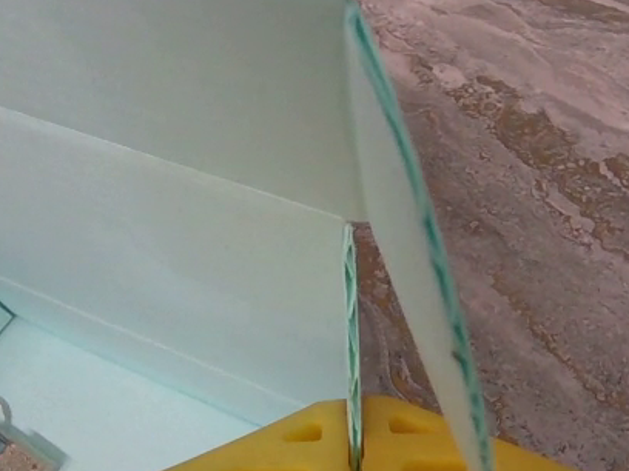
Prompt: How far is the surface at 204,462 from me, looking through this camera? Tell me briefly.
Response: The distance from the camera to the surface at 204,462 is 7.4 centimeters.

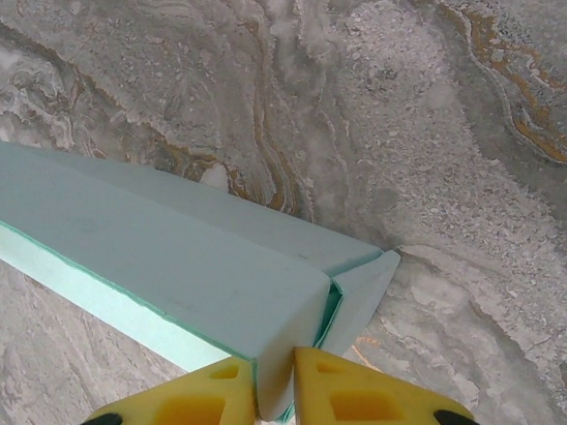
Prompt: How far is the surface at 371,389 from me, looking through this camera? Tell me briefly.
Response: The distance from the camera to the surface at 371,389 is 7.1 centimeters.

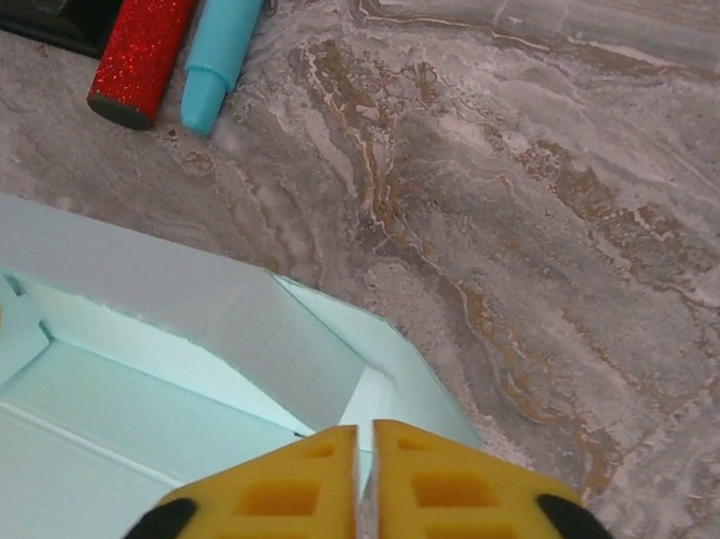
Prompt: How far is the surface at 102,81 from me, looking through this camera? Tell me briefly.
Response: The distance from the camera to the surface at 102,81 is 29.3 centimeters.

